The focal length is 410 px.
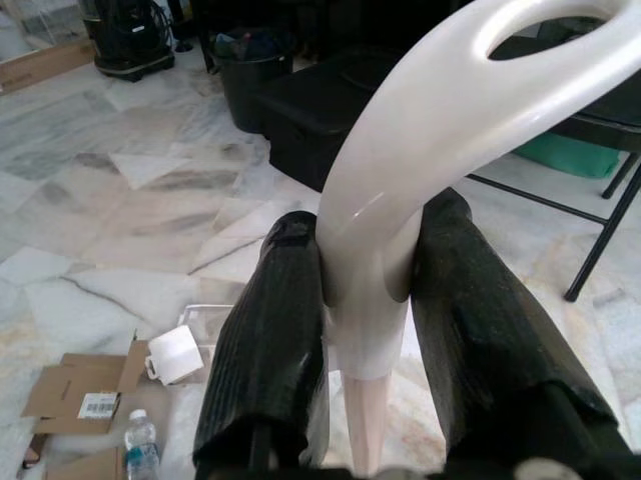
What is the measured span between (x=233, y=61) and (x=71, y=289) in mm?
785

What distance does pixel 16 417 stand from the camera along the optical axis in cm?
76.6

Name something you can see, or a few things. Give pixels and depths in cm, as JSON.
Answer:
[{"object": "flat brown box", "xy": [85, 397], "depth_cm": 75.9}]

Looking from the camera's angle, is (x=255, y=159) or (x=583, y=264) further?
(x=255, y=159)

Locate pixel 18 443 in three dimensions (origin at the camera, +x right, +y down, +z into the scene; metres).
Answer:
(-0.553, 0.386, 0.733)

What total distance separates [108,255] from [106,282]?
0.297ft

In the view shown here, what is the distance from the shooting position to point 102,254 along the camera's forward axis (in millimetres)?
1038

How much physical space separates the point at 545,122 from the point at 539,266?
101.5 cm

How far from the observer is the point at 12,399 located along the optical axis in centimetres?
79.1

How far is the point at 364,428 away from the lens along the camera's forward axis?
0.133 metres

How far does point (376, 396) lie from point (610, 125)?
29.56 inches

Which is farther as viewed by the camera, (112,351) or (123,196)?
(123,196)

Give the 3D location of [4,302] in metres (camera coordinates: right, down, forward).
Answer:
(-0.750, 0.166, 0.947)

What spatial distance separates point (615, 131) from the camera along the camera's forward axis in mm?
665

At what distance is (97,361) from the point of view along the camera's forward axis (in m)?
0.809

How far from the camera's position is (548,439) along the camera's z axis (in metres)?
0.071

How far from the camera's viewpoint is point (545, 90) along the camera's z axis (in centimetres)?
8.0

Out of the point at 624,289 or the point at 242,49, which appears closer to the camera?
the point at 624,289
